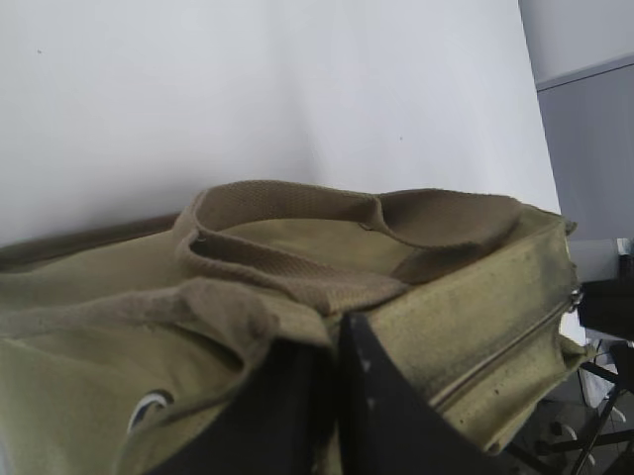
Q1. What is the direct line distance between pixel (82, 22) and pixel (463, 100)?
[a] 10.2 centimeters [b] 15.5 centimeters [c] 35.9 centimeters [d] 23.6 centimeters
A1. c

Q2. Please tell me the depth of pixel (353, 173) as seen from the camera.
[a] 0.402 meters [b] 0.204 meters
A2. a

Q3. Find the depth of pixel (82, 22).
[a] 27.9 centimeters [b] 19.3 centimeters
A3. a

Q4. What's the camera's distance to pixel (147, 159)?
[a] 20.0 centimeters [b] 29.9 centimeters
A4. b

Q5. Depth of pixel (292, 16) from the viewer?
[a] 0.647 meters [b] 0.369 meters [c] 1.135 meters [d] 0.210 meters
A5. b

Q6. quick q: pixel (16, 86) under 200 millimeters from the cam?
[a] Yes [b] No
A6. b

